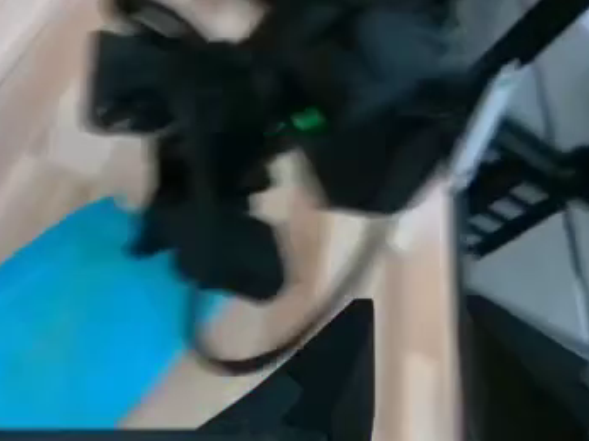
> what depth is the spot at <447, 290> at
The depth is 514 millimeters.
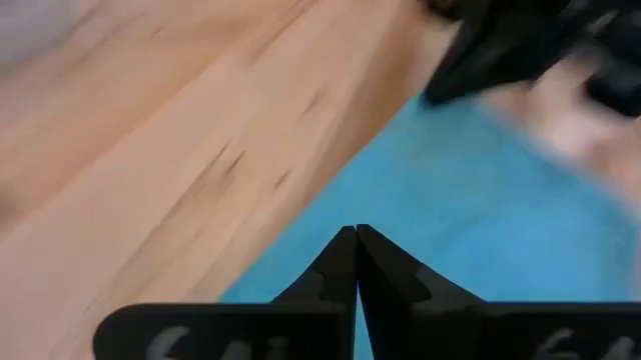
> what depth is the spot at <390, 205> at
The depth is 195 millimeters.
